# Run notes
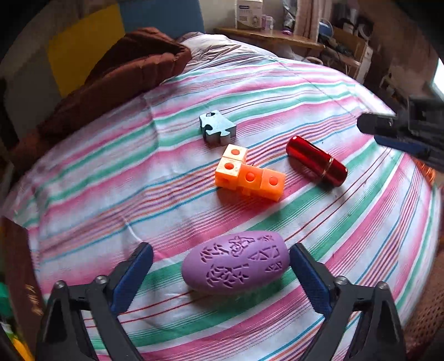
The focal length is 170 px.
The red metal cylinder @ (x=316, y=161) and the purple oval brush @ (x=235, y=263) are 13 centimeters apart.
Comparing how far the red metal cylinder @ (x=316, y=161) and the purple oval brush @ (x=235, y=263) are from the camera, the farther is the red metal cylinder.
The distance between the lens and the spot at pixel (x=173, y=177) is 17 centimeters.
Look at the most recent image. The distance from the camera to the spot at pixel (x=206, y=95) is 24 centimeters.
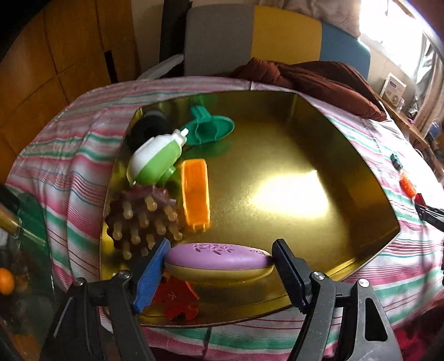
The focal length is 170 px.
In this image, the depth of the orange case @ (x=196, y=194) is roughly 16 centimeters.
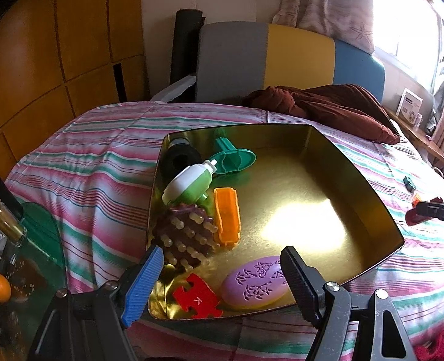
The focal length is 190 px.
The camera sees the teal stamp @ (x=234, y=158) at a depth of 29 centimeters.
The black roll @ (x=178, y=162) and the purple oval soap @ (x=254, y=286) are 20 centimeters apart.
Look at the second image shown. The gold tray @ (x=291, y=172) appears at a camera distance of 21 centimeters.
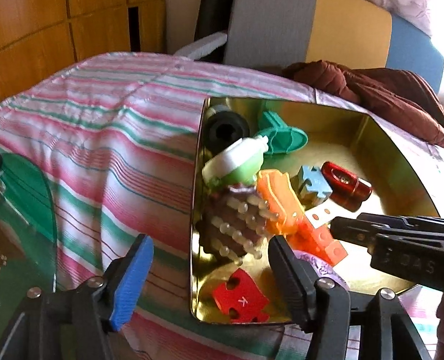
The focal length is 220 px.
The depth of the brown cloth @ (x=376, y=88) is 45 centimeters.
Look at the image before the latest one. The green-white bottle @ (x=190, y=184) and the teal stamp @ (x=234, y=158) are 11 centimeters apart.
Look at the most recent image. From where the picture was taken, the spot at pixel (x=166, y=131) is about 32 centimeters away.
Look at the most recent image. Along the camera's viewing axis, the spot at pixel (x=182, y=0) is 104 centimeters out.
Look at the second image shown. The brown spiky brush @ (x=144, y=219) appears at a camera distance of 11 centimeters.
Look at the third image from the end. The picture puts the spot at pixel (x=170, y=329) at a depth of 11 centimeters.
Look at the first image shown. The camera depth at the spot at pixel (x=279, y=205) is 15 centimeters.
